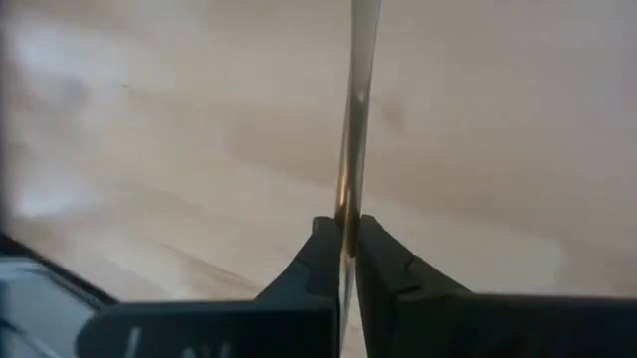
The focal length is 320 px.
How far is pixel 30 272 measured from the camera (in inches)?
17.05

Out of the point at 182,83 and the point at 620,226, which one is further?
the point at 182,83

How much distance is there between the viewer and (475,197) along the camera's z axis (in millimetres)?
174

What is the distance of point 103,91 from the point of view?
1.114 feet

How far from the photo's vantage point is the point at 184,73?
0.28 meters

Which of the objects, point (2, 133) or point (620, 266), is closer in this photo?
point (620, 266)

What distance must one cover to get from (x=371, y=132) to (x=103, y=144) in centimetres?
30.9

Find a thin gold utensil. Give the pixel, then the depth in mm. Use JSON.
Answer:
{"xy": [357, 90], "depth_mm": 200}

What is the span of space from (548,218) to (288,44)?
0.617 ft

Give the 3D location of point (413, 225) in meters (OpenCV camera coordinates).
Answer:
(0.058, 0.028, 0.192)

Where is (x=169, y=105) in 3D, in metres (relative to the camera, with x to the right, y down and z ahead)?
(-0.133, -0.065, 0.289)

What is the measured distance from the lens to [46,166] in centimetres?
42.1

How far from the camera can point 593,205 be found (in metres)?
0.15

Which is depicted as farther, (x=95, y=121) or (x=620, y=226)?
(x=95, y=121)

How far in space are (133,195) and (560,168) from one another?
35.7cm

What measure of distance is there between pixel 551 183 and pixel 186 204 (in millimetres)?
272

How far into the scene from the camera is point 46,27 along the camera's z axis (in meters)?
0.39

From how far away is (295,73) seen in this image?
22.1 centimetres
